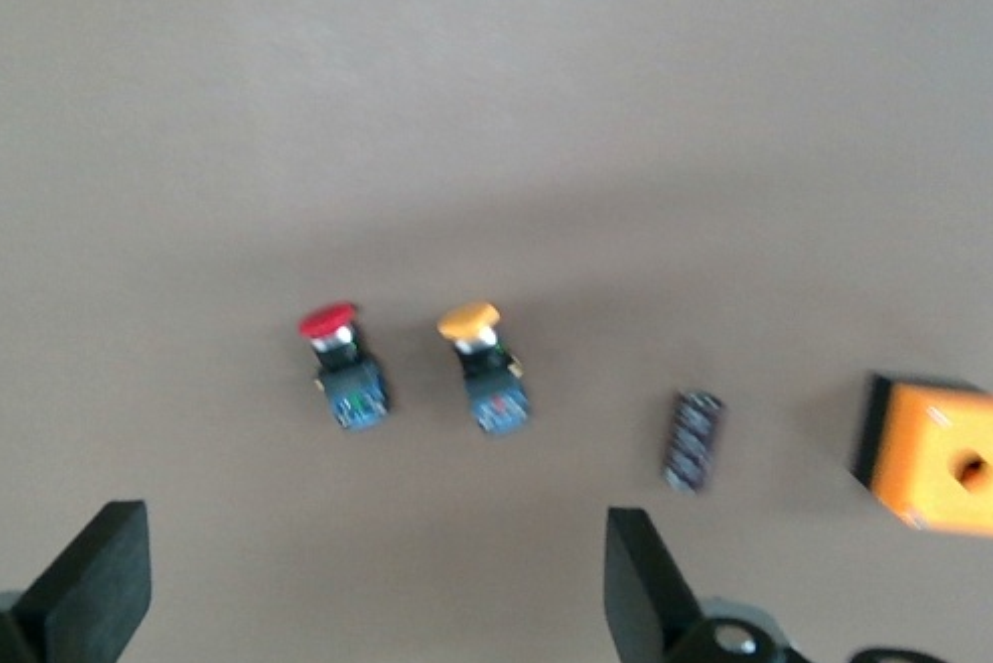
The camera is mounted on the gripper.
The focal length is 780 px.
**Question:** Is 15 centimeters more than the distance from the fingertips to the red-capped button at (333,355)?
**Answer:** no

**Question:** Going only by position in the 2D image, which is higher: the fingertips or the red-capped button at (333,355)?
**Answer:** the red-capped button at (333,355)

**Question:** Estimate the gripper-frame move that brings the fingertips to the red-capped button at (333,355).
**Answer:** left 5.3 centimeters, then down 5.3 centimeters, then forward 33.8 centimeters

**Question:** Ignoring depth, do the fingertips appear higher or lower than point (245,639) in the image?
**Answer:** higher

